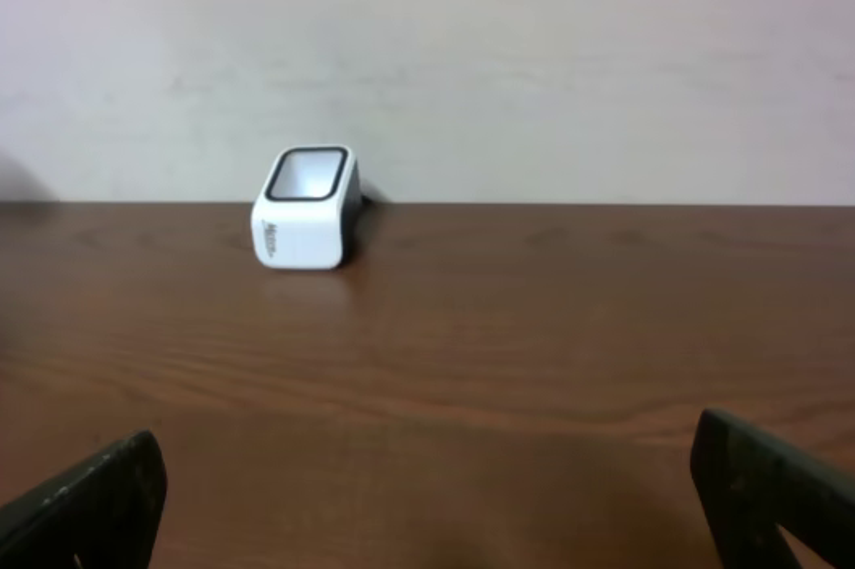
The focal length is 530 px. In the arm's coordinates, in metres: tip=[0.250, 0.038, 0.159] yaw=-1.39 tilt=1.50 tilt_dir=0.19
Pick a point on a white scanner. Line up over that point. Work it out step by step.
White scanner: at (304, 206)
Going straight down, the gripper lands: below the picture
Gap right in the picture ≈ -0.113 m
Gap up in the picture ≈ 0.390 m
Picture right, in the arm's axes = (cos(yaw), sin(yaw)) = (cos(-1.39), sin(-1.39)) = (0.180, -0.984)
Picture up, in the arm's axes = (-sin(yaw), cos(yaw)) = (0.984, 0.180)
Move = gap right · picture right + gap up · picture up = -0.113 · (0.180, -0.984) + 0.390 · (0.984, 0.180) = (0.363, 0.181) m
Target = tip + move = (0.250, 0.038) + (0.363, 0.181) = (0.613, 0.219) m
Length of the move = √(0.363² + 0.181²) = 0.406 m
Lined up before moving (within 0.02 m)? 0.406 ≥ 0.02, so no
